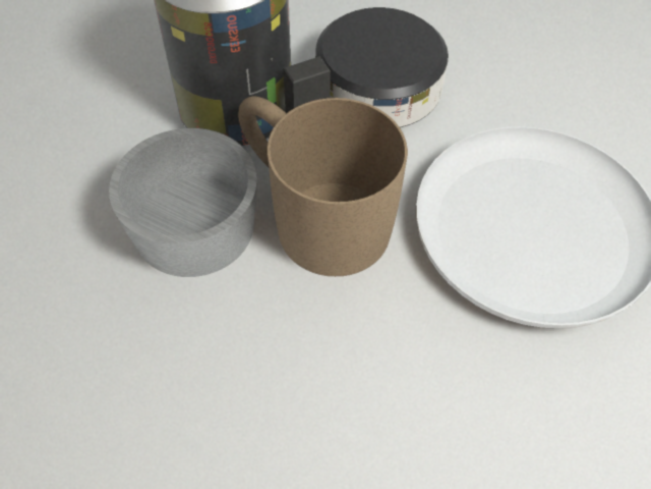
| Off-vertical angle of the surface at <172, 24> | 0 degrees |
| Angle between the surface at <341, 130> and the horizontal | 89 degrees |
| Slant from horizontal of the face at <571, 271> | 0 degrees |
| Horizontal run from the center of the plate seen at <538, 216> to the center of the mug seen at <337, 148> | 4.5 in |
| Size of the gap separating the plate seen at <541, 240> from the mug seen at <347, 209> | 0.5 in |
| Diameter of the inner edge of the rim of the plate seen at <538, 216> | 5.3 in |
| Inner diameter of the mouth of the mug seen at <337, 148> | 2.7 in |
